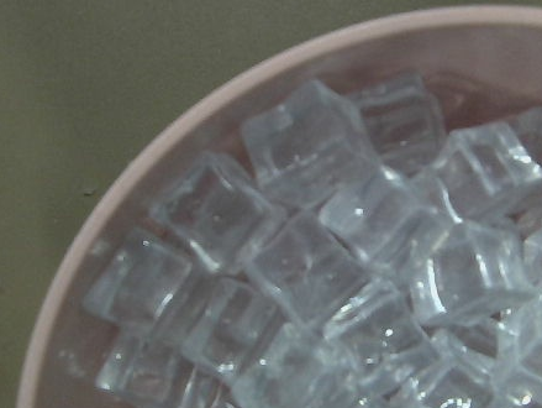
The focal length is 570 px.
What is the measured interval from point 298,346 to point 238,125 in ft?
0.198

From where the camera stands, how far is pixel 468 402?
0.154 metres

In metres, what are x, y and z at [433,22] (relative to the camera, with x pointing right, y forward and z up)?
(0.041, 0.144, 0.046)

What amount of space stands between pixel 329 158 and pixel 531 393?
0.284 feet

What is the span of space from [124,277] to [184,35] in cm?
10.7

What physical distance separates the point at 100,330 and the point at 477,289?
0.099 metres

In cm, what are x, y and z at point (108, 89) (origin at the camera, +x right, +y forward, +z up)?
(-6.1, 21.6, 4.3)

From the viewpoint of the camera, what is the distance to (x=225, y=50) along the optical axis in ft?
0.699

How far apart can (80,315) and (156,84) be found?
0.337 feet

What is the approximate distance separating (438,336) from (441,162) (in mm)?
47

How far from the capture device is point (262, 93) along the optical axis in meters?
0.141

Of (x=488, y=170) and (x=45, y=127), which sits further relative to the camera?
(x=45, y=127)

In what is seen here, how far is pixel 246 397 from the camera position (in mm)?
155

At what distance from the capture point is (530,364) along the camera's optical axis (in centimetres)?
15.3

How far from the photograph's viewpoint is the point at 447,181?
0.150 meters

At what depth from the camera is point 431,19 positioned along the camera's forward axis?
0.143m

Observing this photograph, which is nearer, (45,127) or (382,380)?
(382,380)

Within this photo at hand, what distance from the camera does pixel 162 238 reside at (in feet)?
0.479

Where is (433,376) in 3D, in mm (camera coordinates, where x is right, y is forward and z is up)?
(45, 154, -47)

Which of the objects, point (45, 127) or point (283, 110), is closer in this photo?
point (283, 110)

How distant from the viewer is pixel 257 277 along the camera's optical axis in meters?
0.148
